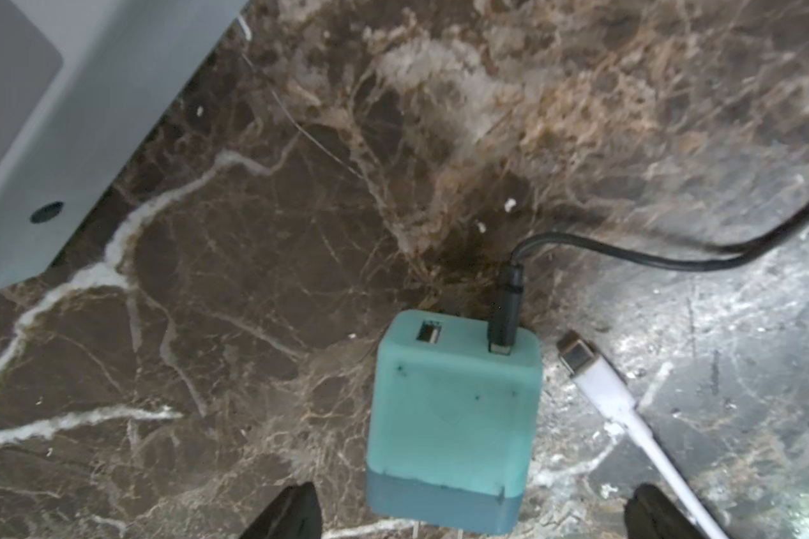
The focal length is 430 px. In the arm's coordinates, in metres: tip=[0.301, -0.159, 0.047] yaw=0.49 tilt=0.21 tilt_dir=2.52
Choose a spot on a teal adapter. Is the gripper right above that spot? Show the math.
Teal adapter: at (454, 420)
Where the gripper would land: (473, 471)
Offset right in the picture ≈ -0.005 m
Offset up in the picture ≈ 0.013 m
Picture right, in the arm's axes = (cos(yaw), sin(yaw)) = (cos(0.49), sin(0.49)) = (0.882, 0.471)
Picture up, in the arm's axes = (-sin(yaw), cos(yaw)) = (-0.471, 0.882)
Move = offset right × picture right + offset up × picture up = -0.005 × (0.882, 0.471) + 0.013 × (-0.471, 0.882) = (-0.011, 0.009) m
Goal = tip + move = (0.301, -0.159) + (-0.011, 0.009) = (0.290, -0.150) m
Length of the move = √((-0.011)² + 0.009²) = 0.014 m
Lined up (within 0.02 m)? 0.014 < 0.02, so yes
